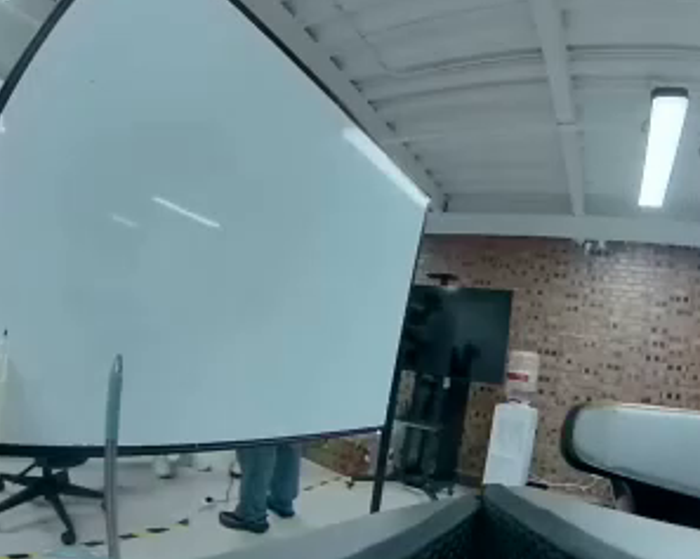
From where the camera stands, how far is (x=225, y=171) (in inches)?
26.80

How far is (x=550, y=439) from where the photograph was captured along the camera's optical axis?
92.01 inches

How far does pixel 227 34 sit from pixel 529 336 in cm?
286.2

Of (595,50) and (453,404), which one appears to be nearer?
(595,50)

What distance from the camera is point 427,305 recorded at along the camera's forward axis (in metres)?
2.64

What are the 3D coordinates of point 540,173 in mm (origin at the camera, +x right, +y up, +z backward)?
(1541, 944, -2638)

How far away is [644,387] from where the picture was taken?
1990 mm

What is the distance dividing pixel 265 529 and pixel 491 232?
2960mm

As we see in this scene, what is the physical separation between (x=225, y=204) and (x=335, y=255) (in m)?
0.32

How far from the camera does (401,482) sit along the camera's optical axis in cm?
257.6

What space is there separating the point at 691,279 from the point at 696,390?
931mm

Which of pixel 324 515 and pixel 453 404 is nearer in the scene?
pixel 324 515

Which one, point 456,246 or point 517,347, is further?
point 456,246

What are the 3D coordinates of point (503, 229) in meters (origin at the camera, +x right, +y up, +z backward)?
(1.411, 0.498, -3.121)

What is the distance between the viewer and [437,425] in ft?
7.74

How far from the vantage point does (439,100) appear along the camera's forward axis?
2279mm

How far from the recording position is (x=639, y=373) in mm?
2043
